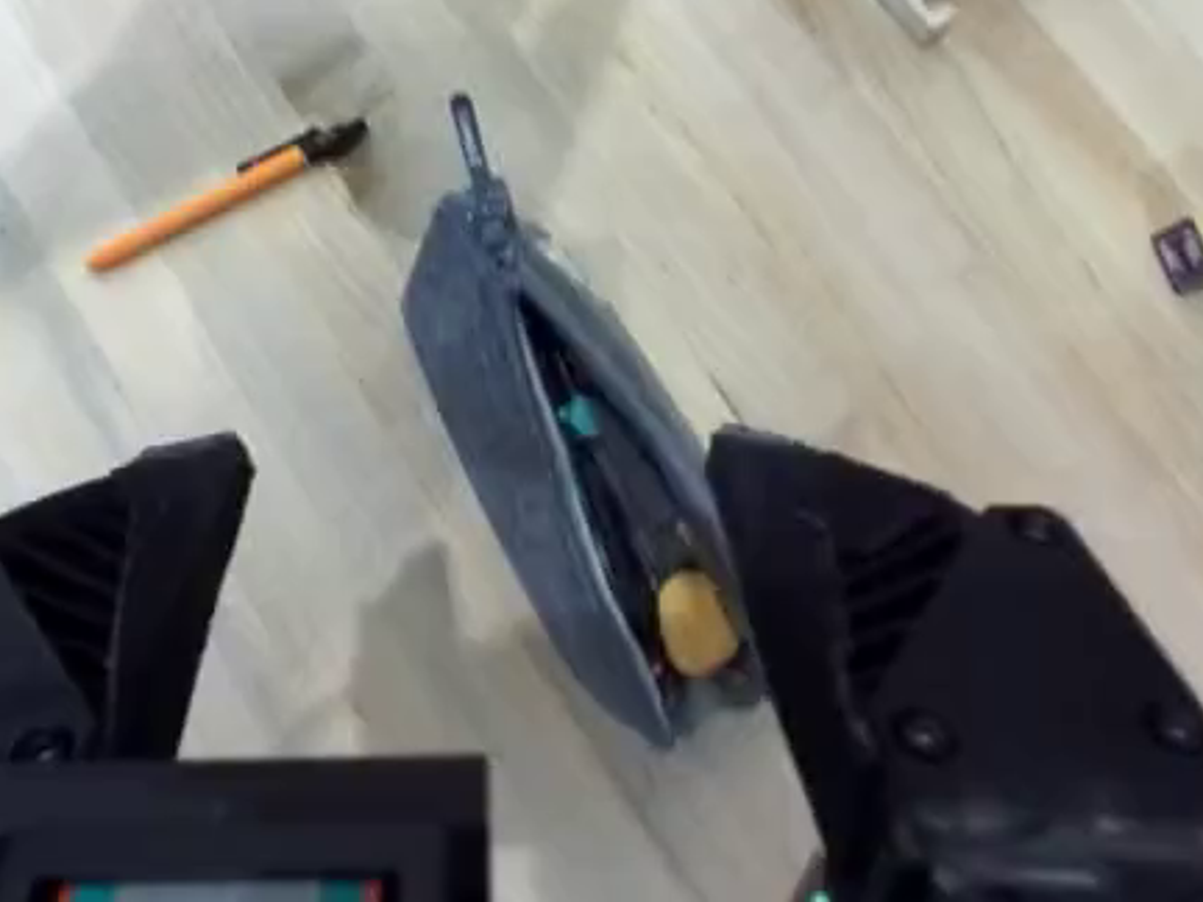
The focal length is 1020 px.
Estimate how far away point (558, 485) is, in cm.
37.7
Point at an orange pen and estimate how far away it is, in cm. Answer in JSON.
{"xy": [277, 165], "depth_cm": 47.6}
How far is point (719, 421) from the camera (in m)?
0.453
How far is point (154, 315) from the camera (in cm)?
47.5
